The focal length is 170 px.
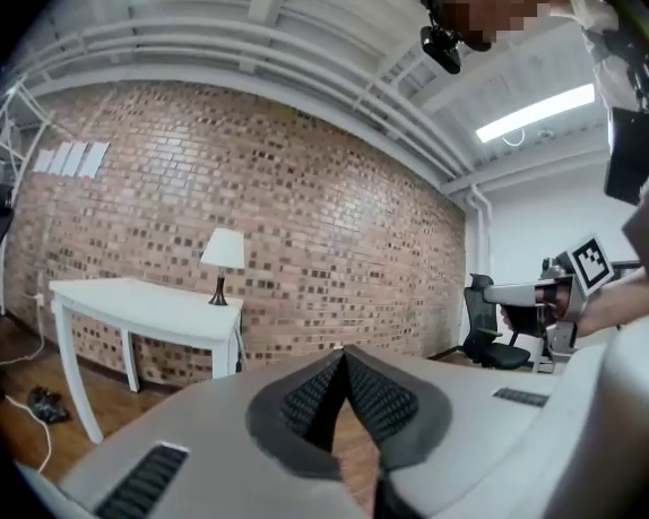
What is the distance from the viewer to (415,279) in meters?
1.629

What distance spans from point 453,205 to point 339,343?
8.202ft

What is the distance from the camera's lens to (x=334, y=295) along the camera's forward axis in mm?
1253

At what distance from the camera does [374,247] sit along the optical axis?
1.429m

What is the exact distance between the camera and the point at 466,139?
1.463 m

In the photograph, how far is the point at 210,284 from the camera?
93.0 cm

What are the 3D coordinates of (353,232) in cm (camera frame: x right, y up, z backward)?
(23.2, 22.1, -135.1)

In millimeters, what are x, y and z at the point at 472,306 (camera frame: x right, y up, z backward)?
(1335, -430, -1204)

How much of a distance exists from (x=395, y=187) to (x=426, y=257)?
849 millimetres

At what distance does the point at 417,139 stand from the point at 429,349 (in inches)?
99.74

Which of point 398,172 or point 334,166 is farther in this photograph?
point 398,172

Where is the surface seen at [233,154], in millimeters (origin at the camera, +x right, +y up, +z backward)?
(-631, 722, -998)

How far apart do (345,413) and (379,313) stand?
839mm

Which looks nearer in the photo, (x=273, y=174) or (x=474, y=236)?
(x=273, y=174)

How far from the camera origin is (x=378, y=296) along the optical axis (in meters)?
1.416

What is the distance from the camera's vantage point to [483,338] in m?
0.963

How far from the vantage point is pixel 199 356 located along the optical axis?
84.5 cm

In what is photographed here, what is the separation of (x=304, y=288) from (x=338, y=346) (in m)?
0.539

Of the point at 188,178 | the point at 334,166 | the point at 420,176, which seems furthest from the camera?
the point at 420,176

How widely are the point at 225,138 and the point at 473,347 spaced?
2542 millimetres

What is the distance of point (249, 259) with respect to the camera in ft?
3.395

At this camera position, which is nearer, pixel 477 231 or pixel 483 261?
pixel 483 261

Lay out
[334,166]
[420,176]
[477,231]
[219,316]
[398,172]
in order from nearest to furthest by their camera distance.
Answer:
1. [219,316]
2. [334,166]
3. [398,172]
4. [420,176]
5. [477,231]
